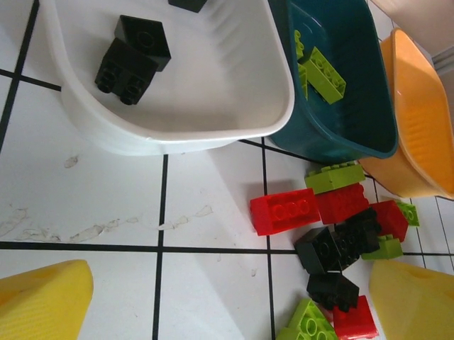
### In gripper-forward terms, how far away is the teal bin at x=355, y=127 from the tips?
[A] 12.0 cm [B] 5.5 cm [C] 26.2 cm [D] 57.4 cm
C

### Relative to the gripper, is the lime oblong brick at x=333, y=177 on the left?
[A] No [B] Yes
A

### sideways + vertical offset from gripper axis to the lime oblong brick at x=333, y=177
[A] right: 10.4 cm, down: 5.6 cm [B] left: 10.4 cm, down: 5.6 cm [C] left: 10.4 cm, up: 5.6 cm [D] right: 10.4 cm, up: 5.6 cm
A

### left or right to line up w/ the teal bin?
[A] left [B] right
B

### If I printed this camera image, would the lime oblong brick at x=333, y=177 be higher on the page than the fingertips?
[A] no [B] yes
B

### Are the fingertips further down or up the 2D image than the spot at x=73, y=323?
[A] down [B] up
B

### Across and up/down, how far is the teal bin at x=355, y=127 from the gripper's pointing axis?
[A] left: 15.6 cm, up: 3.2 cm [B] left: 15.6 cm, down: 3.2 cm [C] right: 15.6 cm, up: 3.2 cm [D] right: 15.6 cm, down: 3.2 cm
D

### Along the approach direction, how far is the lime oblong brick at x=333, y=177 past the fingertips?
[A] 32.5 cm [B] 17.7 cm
B

